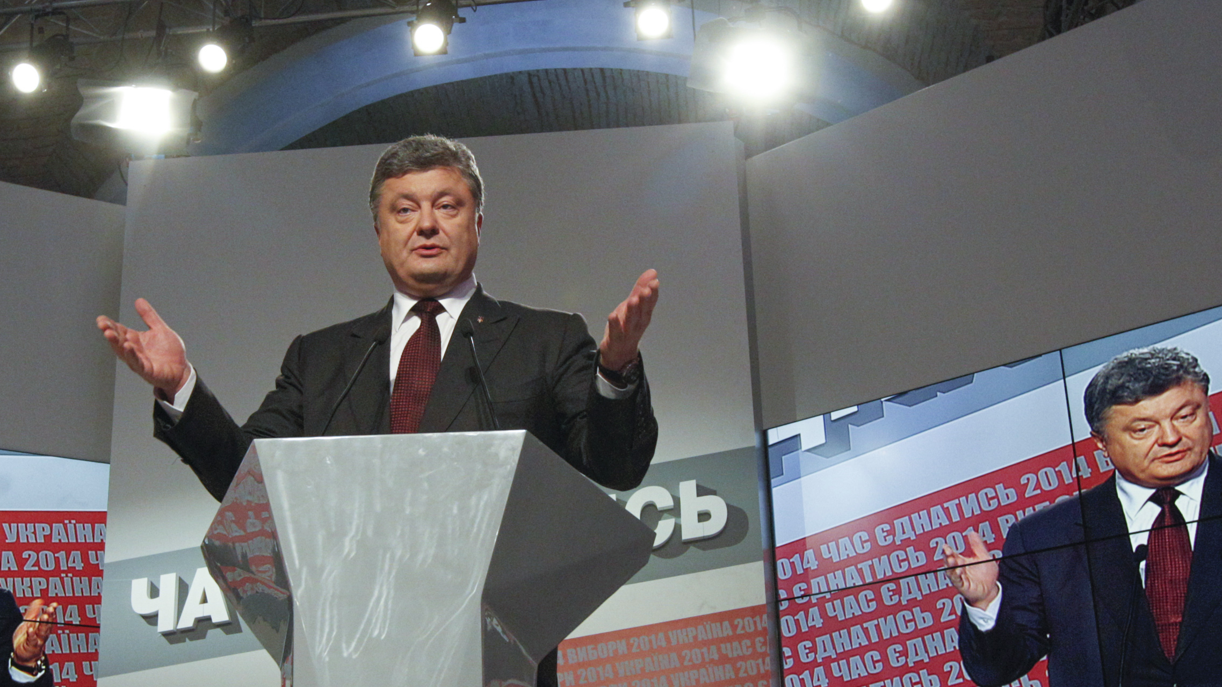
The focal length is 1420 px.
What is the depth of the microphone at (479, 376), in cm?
172.5
